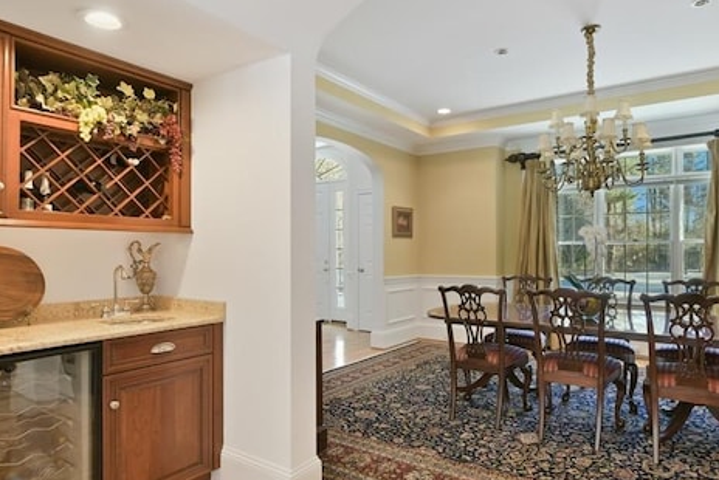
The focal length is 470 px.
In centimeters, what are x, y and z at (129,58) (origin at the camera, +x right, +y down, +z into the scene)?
(-113, -90, 242)

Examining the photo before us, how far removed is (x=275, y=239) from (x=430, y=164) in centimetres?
452

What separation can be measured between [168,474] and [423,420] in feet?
5.73

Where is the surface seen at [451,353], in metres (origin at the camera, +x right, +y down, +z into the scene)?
(0.69, 0.84, 3.41)

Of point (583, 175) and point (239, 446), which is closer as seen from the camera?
point (239, 446)

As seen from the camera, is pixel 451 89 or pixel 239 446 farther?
pixel 451 89

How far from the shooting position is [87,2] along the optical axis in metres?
1.91

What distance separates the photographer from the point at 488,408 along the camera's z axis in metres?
3.57

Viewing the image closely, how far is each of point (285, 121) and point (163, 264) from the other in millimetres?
1206

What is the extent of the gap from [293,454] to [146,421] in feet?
2.28

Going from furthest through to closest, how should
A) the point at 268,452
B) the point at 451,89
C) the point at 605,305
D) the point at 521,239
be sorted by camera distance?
1. the point at 521,239
2. the point at 451,89
3. the point at 605,305
4. the point at 268,452

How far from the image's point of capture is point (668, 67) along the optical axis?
4.06 meters

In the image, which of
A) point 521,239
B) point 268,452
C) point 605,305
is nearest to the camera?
point 268,452

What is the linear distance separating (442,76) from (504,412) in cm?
302

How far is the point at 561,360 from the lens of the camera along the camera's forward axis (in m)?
2.98

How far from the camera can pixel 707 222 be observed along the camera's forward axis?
15.5 feet

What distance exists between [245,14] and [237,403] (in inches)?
73.7

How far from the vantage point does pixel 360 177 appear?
760cm

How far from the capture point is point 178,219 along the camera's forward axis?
2.66 metres

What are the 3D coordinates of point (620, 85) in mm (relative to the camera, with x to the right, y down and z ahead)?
(2579, -1517, 4532)

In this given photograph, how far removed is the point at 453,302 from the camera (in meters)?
6.28

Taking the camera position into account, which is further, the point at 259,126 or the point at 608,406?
the point at 608,406

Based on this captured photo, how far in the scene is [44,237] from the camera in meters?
2.45
